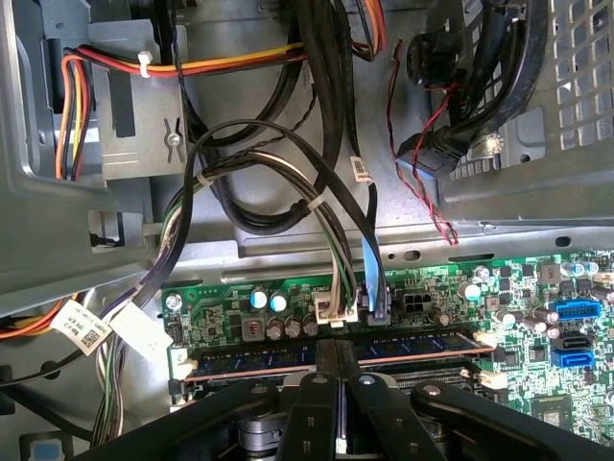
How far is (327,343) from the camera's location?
0.160 metres

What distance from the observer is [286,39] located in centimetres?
20.0

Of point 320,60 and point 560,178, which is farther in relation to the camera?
point 320,60

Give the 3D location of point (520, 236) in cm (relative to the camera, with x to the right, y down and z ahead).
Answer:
(11.6, 0.1, 20.5)

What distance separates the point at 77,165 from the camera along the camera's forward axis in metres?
0.177

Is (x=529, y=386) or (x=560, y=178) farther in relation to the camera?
(x=529, y=386)

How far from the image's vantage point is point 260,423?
9.9 centimetres

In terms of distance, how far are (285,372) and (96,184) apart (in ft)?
0.430

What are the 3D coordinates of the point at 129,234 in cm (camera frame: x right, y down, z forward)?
(-9.1, 0.0, 19.3)

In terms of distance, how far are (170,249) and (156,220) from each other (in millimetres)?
54

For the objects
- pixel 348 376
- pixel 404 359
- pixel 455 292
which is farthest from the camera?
pixel 455 292

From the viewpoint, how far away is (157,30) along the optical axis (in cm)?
14.6

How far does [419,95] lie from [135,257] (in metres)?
0.165

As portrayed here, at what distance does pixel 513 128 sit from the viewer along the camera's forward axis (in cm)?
12.6

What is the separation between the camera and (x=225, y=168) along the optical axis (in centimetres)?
15.3

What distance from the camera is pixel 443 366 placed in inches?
7.11

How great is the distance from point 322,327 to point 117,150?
119 millimetres

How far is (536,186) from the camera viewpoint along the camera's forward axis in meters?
0.121

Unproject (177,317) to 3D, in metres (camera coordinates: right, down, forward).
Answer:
(-0.065, 0.042, 0.190)

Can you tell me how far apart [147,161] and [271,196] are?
7.1cm

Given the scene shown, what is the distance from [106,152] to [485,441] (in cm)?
15.4

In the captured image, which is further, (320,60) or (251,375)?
(251,375)

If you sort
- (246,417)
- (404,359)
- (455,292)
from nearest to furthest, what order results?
(246,417), (404,359), (455,292)
